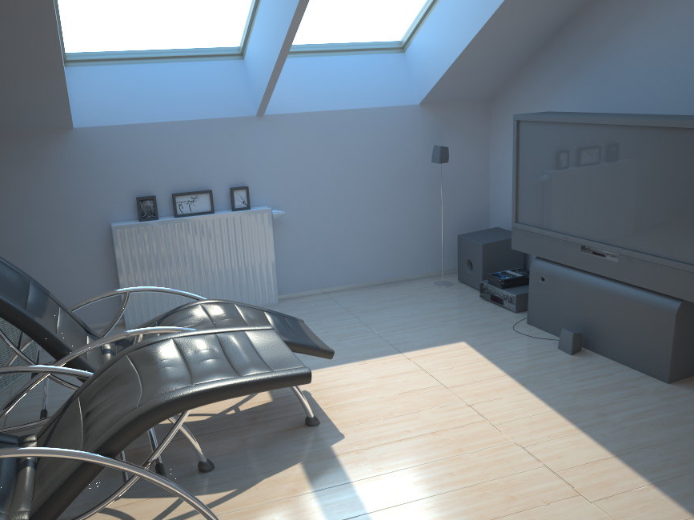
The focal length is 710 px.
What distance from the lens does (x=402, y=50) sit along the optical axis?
607 centimetres

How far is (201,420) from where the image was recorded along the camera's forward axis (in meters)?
3.82

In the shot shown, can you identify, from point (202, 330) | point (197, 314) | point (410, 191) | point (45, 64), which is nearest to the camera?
point (202, 330)

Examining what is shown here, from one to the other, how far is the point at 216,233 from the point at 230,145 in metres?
0.68

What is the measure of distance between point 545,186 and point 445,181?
1523 mm

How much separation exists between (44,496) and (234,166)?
11.4 ft

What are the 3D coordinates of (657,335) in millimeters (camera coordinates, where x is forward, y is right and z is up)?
(4011, 1753, -427)

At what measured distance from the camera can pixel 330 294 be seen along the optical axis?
5.98 m

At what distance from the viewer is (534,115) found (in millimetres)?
4725

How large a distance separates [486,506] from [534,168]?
260 cm

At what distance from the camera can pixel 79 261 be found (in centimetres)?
525

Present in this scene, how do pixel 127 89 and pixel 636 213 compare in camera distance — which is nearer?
pixel 636 213

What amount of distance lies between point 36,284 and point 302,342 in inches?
56.4

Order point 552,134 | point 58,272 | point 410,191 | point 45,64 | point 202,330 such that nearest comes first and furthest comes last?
point 202,330, point 45,64, point 552,134, point 58,272, point 410,191

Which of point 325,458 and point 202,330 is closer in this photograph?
point 202,330

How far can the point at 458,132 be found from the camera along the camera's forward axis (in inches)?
241

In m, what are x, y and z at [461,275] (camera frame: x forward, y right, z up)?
(6.09, 0.98, -0.13)

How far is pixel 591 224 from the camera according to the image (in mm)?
4414

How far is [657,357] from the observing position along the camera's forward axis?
4.03 meters

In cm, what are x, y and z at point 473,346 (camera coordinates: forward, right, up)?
(466, 83, -57)

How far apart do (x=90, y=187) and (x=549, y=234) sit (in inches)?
129

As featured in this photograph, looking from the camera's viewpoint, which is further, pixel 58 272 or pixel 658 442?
pixel 58 272

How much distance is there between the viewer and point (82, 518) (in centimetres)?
243
